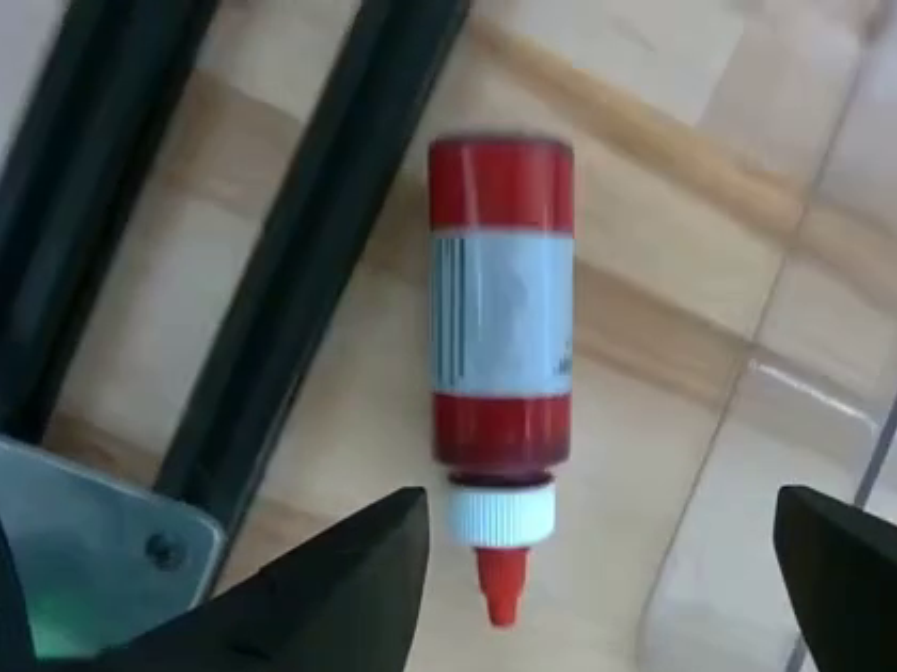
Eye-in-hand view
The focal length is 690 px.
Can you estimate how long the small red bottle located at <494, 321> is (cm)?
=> roughly 12.0cm
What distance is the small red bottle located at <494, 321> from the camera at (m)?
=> roughly 0.156m
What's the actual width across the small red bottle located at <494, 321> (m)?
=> roughly 0.032m
